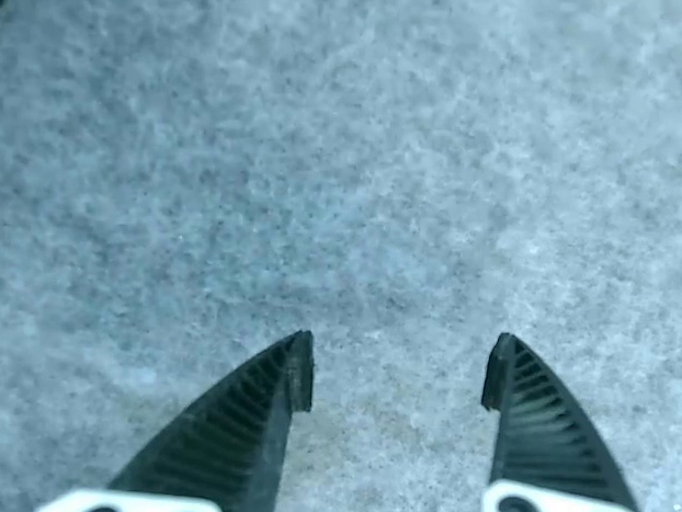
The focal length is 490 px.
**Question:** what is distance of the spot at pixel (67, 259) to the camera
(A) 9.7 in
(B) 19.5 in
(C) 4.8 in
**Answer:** C

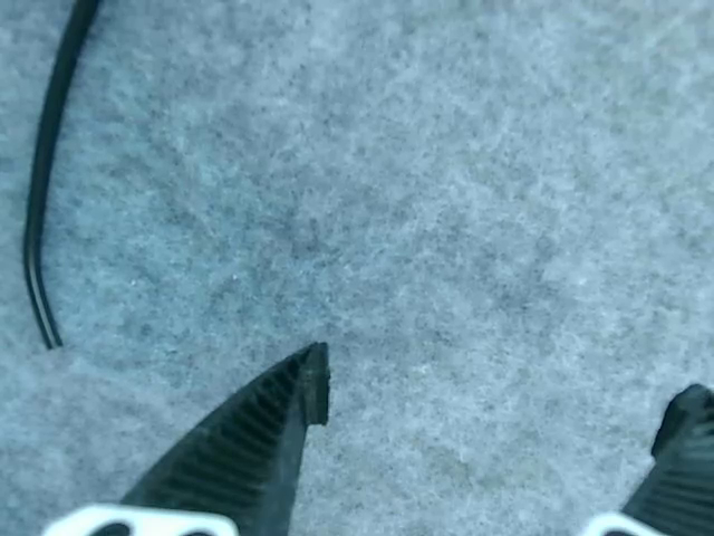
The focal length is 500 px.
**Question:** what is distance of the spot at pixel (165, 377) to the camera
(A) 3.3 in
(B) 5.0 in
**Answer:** B

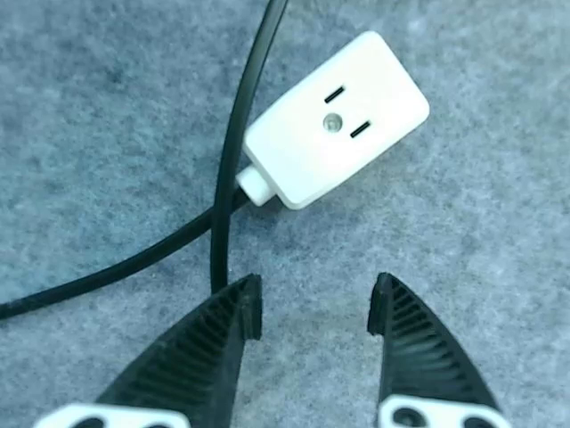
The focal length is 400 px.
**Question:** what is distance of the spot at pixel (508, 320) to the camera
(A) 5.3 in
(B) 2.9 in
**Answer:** A

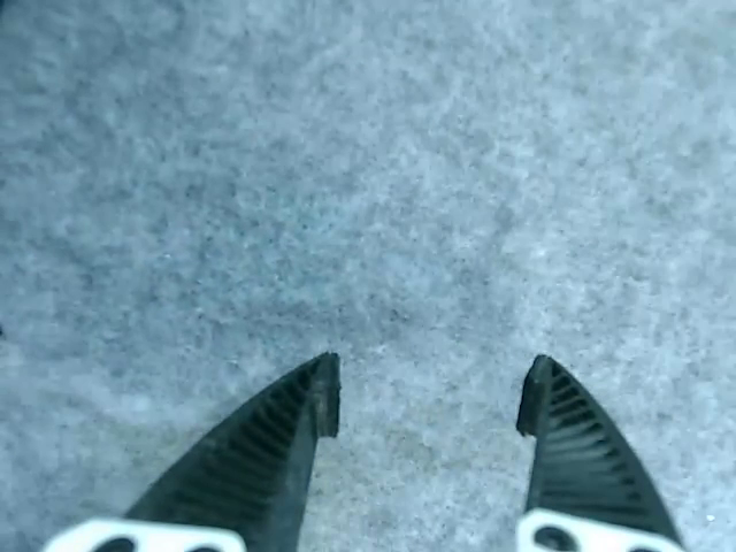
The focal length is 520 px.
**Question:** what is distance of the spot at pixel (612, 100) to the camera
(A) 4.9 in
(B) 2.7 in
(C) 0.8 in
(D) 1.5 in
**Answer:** A

